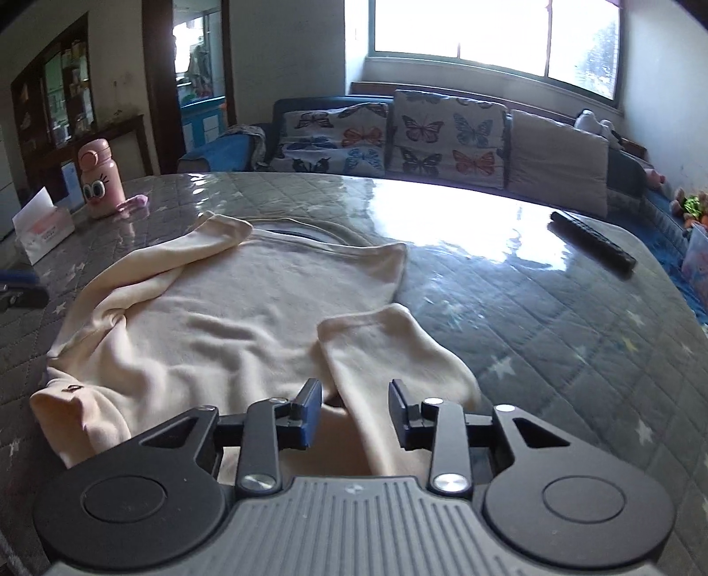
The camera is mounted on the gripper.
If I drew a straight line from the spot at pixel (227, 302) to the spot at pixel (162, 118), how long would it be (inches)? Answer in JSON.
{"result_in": 109.0}
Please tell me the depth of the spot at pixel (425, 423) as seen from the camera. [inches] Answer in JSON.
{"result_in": 3.7}
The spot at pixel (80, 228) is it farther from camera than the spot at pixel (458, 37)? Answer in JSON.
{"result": false}
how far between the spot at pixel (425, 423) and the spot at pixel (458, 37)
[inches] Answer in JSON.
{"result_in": 110.2}
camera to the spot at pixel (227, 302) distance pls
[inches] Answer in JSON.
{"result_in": 11.4}
